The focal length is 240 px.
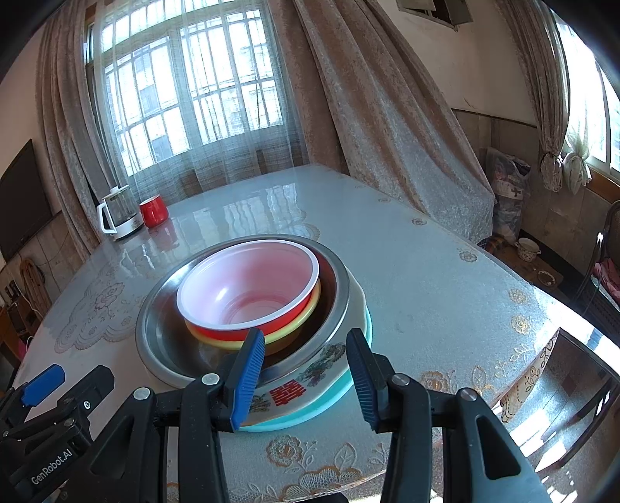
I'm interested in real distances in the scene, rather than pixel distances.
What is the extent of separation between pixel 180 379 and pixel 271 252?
139 mm

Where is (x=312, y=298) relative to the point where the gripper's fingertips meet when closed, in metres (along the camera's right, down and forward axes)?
(0.004, -0.017, 0.029)

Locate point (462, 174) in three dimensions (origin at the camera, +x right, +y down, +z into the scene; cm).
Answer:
(85.2, -51.8, 100.5)

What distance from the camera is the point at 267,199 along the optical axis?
1.982ft

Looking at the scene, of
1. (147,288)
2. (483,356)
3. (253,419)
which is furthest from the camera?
(147,288)

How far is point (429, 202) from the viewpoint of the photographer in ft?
3.177

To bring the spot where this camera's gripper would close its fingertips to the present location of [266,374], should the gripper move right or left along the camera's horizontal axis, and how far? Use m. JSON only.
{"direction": "left", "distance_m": 0.024}

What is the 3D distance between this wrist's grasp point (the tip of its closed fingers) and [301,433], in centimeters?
8.5

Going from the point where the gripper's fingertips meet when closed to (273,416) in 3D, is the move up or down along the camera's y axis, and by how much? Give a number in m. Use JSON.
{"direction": "down", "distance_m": 0.047}

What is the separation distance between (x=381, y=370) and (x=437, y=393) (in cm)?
2.4

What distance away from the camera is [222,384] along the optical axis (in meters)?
0.074

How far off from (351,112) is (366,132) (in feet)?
0.357

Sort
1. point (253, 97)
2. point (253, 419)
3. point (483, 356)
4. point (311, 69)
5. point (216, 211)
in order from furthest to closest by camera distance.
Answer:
point (253, 97), point (311, 69), point (216, 211), point (483, 356), point (253, 419)

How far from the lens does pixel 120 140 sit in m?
0.944

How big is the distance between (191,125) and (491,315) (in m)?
1.415

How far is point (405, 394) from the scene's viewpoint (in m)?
0.067

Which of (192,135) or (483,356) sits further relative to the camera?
(192,135)

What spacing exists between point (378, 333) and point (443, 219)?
1.051 meters

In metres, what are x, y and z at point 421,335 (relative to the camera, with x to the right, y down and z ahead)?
(0.108, 0.061, 0.197)

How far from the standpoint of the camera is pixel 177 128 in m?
1.001

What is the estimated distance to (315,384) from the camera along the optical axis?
13.2 cm

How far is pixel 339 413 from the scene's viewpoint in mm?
154

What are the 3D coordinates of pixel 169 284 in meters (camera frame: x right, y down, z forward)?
(-0.127, 0.014, 0.198)

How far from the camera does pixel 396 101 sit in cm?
84.0

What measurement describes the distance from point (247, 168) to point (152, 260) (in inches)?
32.66

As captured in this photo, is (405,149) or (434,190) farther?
(434,190)

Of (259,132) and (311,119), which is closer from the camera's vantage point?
(311,119)
